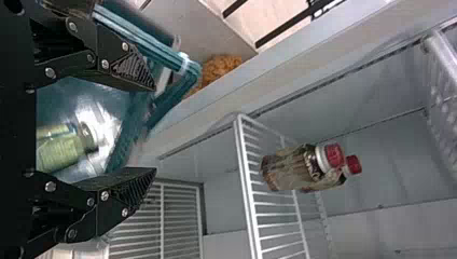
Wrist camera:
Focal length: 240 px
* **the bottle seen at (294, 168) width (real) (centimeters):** 6.4
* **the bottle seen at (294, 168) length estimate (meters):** 0.128
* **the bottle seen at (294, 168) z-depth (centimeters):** 36.1
